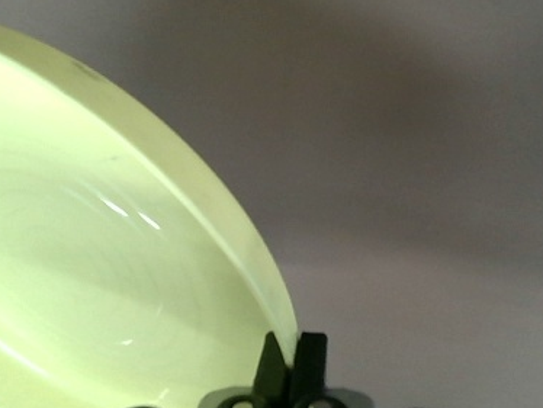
Query: If you stretched a string from the spot at (376, 90) straight to the plate at (44, 249), how long would it be? I need it in centimetres. Roughly is fine.
Result: 18
Query: Report the point-to-point distance between the spot at (256, 156) and the spot at (176, 108). I need it in centimetres. Roughly is fine.
Result: 5
Query: Find the distance between the spot at (256, 156) and the camera. I need it in centimetres. Roughly is fine.
Result: 34
Query: Which is at less depth: the spot at (381, 9) or the spot at (83, 294)?
Result: spot at (83, 294)
Query: Which sits in front relative to the camera, the plate at (44, 249) or the spot at (376, 90)?
Result: plate at (44, 249)
Query: What's the depth of the spot at (153, 225) in this frame? I need it in centimetres. Roughly is fine.
Result: 16
